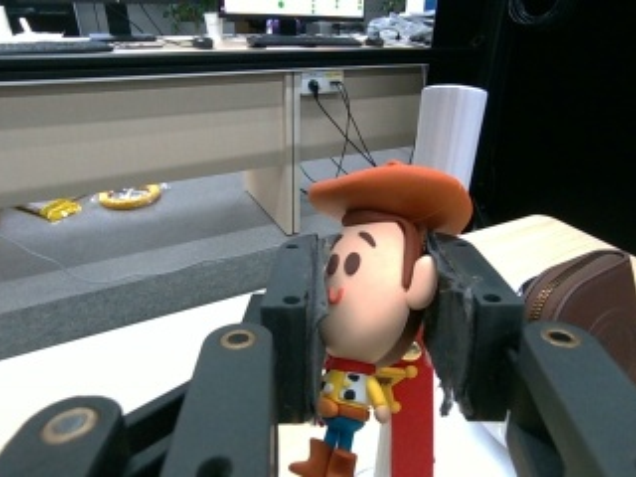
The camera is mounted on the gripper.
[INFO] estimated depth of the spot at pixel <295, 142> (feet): 5
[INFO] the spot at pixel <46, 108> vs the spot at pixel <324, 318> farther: spot at pixel <46, 108>
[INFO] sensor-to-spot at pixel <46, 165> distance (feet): 4
